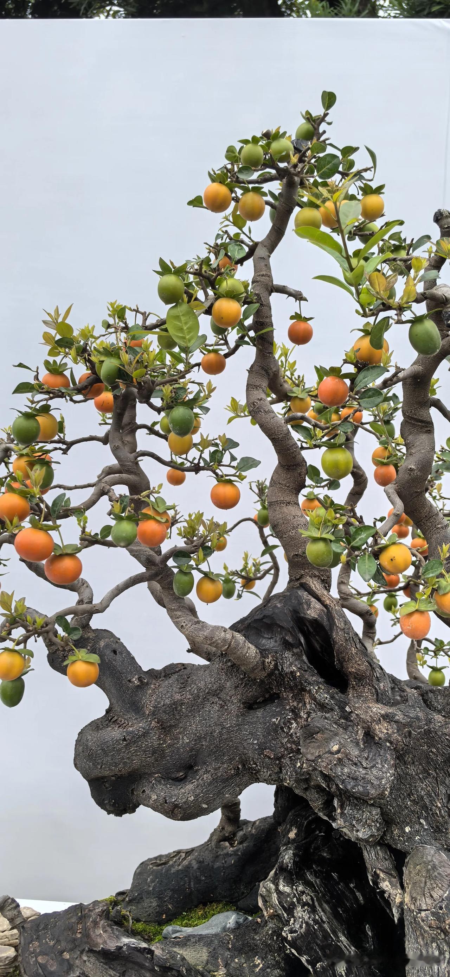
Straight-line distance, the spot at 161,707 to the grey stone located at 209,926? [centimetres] 23.5
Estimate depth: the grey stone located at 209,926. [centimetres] 108.8
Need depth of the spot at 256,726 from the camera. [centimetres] 101.9
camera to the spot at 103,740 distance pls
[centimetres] 105.0
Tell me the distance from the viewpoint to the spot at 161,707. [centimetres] 104.7
